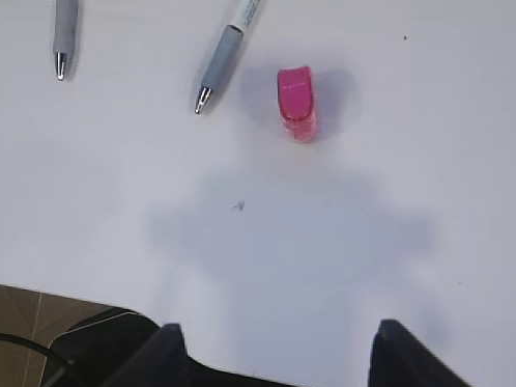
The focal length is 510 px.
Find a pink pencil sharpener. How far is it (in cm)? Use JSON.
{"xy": [294, 82], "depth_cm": 27.6}
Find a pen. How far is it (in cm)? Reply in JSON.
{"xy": [228, 47], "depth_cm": 30.7}
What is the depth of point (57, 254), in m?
0.321
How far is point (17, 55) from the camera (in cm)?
33.6
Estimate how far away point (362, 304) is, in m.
0.292
